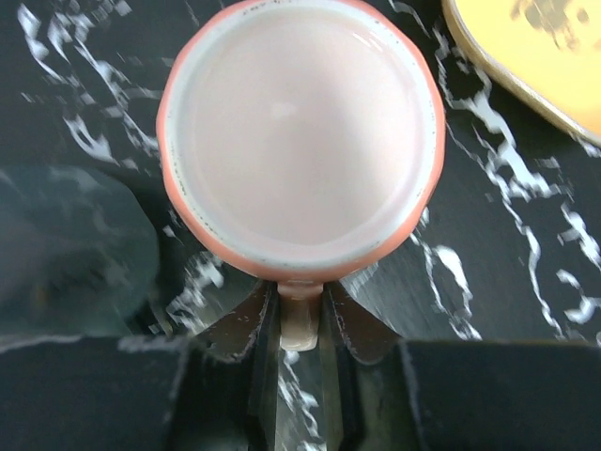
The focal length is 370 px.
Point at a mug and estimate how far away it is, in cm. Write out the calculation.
Location: (301, 119)
Opposite edges: (181, 51), (402, 241)
Apparent size = sqrt((402 - 181)^2 + (241 - 51)^2) = 291 px
Physical size: about 7.4 cm
Depth = focal length * physical size / apparent size = 370 * 7.4 / 291 = 9.4 cm
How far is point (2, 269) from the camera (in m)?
0.092
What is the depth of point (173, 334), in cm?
19.2
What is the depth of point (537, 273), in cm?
19.6
